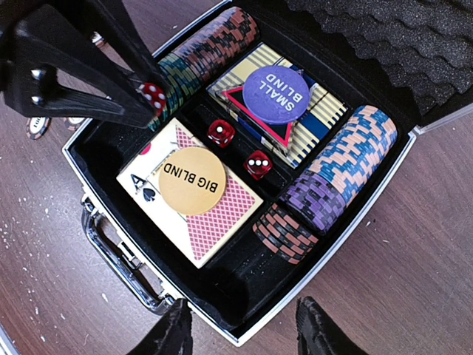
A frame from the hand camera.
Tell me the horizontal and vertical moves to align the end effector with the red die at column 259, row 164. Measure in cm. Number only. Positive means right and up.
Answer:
(+1.1, +2.4)
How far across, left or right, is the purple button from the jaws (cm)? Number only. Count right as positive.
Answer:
+2.3
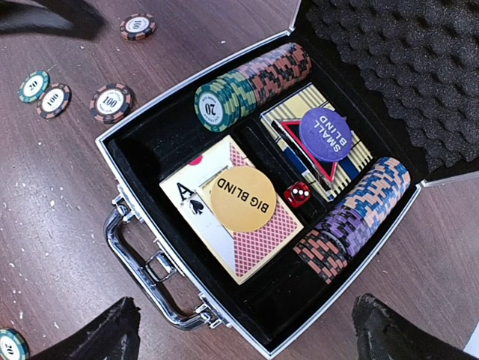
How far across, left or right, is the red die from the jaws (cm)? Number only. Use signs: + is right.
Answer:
+4.0
